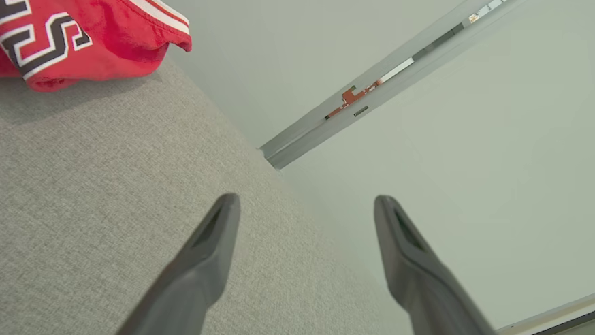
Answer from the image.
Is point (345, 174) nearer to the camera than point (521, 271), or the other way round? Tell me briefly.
Point (345, 174) is closest.
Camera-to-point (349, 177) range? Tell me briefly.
Approximately 0.83 meters.
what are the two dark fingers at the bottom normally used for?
gripping and picking up objects
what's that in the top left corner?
It's a piece of red fabric with a black and white pattern, probably a garment.
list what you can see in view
A piece of red fabric with black and white trim, a grey textured surface, a pale wall or panel with a shiny metallic strip, and two dark gripper fingers.
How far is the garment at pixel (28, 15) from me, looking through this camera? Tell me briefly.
It's roughly 0.17 meters from the lens.
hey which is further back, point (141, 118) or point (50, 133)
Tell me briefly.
It would be point (141, 118).
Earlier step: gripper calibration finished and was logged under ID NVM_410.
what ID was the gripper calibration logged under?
NVM_410
